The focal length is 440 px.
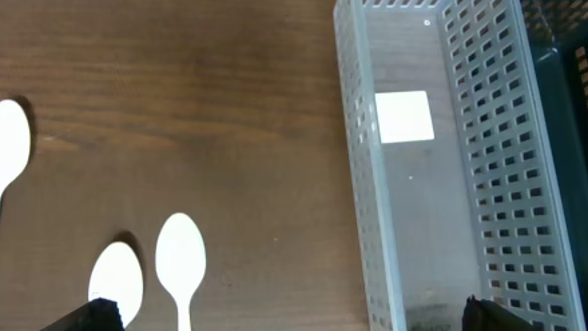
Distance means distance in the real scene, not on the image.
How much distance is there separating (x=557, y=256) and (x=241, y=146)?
0.796 ft

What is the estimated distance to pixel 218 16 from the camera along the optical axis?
0.377 meters

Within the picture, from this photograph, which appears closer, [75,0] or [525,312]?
[525,312]

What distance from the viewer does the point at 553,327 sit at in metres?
0.296

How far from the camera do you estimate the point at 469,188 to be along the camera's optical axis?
0.380m

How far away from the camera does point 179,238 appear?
1.093 ft

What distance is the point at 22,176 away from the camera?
0.324 metres

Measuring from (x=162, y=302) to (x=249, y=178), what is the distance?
0.116 meters

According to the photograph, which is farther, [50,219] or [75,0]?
[75,0]

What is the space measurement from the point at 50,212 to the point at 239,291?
15.6 cm

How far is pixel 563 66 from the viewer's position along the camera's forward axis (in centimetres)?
41.5

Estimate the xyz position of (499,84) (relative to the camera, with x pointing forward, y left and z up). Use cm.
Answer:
(33.9, -15.9, 6.3)

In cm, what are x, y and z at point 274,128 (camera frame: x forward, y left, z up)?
(36.6, 1.7, 3.1)

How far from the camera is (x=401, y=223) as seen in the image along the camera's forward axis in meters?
0.368

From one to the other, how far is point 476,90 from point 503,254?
0.451 ft

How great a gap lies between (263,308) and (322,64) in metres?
0.212

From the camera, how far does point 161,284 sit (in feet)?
1.073

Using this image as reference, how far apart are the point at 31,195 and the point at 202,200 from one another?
128 mm

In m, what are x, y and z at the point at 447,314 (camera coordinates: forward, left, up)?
(0.359, -0.127, -0.124)

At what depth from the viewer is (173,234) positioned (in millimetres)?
333

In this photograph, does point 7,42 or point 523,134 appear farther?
point 7,42
